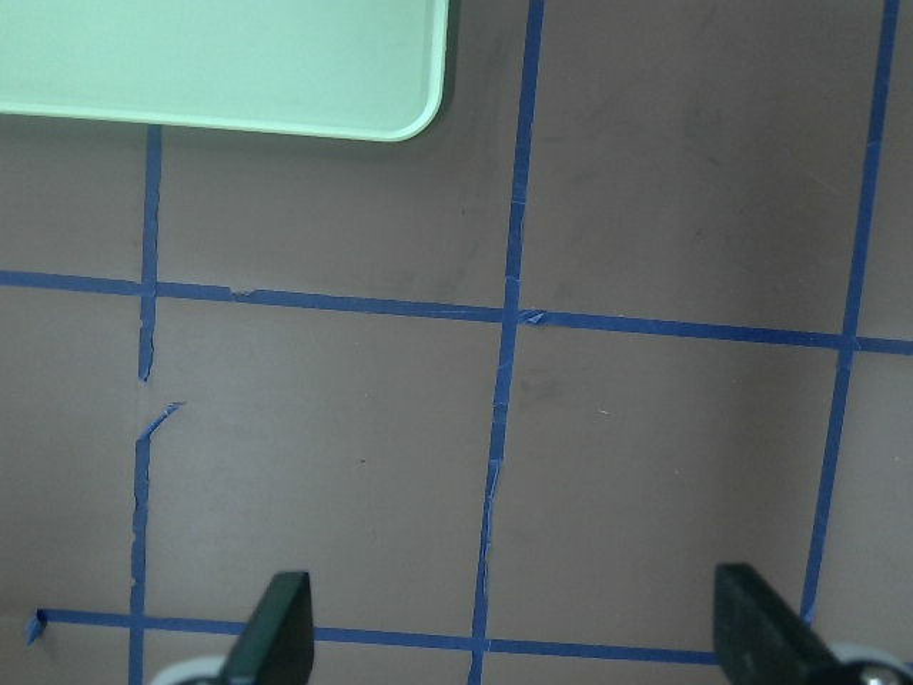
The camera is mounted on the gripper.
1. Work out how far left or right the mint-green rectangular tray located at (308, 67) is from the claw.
Left: 11.1 centimeters.
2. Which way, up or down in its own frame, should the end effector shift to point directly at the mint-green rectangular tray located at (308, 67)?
Up.
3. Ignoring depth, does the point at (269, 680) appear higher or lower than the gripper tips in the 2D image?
Lower.
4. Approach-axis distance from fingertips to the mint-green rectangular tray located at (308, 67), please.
About 28.7 centimeters.
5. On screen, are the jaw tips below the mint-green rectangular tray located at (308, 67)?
Yes.
